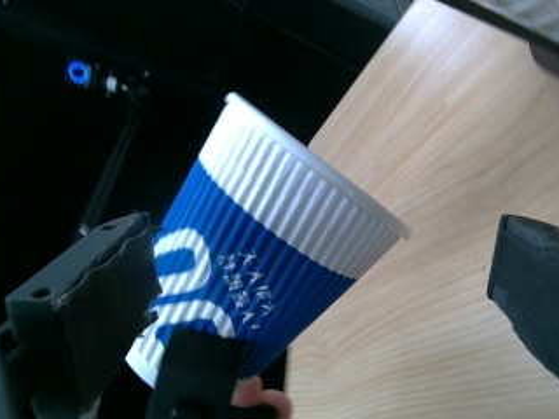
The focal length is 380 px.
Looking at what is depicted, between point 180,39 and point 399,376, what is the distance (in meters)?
1.30

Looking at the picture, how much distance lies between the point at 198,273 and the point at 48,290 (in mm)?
54

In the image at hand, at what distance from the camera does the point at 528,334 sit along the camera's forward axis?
76mm

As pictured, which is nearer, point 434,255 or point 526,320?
point 526,320

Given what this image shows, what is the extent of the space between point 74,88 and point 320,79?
0.85 metres

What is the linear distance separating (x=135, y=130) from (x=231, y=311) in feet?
4.15

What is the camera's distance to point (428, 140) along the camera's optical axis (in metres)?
0.33

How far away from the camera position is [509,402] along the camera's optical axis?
197 mm

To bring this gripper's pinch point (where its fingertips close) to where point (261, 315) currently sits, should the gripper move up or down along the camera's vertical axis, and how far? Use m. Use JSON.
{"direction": "down", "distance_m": 0.025}

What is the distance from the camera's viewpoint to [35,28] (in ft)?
3.90

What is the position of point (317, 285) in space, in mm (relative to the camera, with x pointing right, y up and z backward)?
(11, -23, -115)

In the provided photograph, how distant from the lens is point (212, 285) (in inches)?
4.45

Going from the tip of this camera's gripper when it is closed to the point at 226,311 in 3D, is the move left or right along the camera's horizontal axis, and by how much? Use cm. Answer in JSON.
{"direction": "left", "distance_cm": 2.8}

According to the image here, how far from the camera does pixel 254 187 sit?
0.11 meters

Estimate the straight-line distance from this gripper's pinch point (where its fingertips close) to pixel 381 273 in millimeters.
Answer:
250

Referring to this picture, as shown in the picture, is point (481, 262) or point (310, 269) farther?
point (481, 262)

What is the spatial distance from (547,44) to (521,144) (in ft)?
0.21

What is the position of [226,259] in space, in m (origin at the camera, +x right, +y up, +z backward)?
(-0.015, -0.014, -0.111)

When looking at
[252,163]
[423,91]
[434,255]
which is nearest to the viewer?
[252,163]

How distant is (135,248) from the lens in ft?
0.27

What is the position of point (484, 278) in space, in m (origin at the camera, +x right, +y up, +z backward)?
(0.129, -0.043, -0.234)

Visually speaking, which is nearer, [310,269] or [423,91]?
[310,269]

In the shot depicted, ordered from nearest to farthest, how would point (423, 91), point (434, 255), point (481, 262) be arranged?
point (481, 262) → point (434, 255) → point (423, 91)

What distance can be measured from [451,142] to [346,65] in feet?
3.78

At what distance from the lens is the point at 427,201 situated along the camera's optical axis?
0.31 meters

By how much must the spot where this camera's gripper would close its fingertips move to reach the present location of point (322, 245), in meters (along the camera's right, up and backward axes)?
(0.000, -0.004, 0.004)

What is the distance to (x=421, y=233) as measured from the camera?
1.003 feet
